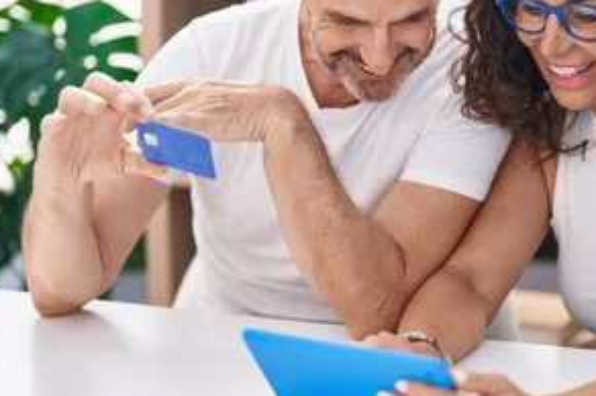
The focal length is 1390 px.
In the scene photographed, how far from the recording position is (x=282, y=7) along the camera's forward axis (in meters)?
2.02

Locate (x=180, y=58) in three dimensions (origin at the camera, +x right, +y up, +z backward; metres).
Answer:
(-0.17, 0.20, -1.98)

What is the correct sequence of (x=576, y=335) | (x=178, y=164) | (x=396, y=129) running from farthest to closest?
(x=576, y=335) > (x=396, y=129) > (x=178, y=164)

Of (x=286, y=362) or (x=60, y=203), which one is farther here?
(x=60, y=203)

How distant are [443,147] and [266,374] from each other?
54 cm

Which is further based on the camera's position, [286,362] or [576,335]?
[576,335]

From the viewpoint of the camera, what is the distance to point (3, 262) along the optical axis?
3.20 metres

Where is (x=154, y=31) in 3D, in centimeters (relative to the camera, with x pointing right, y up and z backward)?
(-28, 33, -273)

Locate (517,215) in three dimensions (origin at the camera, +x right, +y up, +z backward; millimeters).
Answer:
(286, -23, -1803)

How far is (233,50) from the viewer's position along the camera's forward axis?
199cm

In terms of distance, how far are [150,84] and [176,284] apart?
1.00m

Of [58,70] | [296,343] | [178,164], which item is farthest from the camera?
[58,70]

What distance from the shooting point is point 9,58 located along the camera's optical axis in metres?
2.95

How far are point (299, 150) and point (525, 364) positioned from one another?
40 centimetres

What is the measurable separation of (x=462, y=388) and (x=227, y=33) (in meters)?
0.83

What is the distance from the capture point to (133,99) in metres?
1.63

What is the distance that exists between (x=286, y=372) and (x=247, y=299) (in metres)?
0.68

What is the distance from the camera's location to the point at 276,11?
2.02 m

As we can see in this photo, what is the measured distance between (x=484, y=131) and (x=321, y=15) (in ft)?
0.86

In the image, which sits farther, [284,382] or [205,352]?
[205,352]

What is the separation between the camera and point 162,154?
163cm

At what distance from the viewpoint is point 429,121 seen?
1.88m

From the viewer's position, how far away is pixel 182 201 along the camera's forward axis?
2.84m
